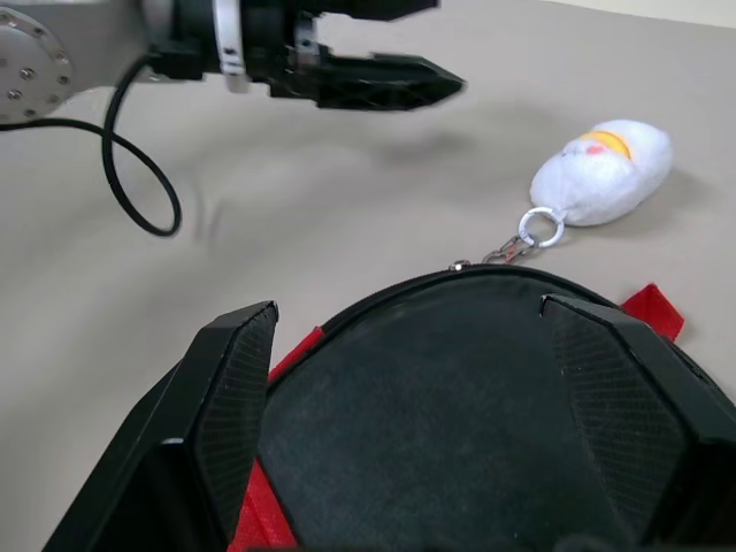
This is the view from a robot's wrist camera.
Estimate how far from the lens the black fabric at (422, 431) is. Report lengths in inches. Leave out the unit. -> 6.7
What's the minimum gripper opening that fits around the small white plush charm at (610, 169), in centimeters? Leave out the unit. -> 4.8
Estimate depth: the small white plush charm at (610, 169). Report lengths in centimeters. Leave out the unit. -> 22.5
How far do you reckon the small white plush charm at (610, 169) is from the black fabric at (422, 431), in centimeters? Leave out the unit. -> 16.3
